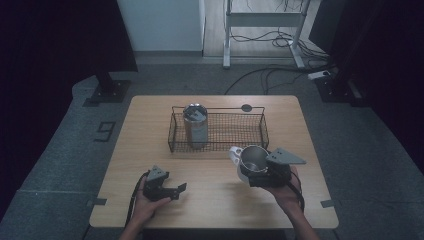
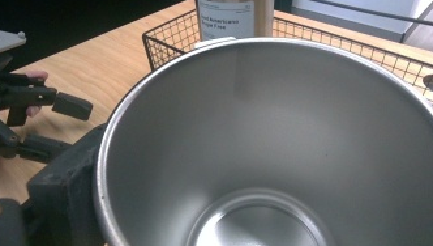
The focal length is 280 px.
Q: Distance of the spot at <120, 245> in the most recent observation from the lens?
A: 56 mm
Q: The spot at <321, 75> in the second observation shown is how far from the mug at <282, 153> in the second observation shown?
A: 36 mm
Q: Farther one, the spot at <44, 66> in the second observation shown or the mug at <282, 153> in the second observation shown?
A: The spot at <44, 66> in the second observation shown
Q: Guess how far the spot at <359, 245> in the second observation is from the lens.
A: 91 mm
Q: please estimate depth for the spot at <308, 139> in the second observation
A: 105 mm
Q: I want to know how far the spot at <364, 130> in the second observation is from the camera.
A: 89 mm
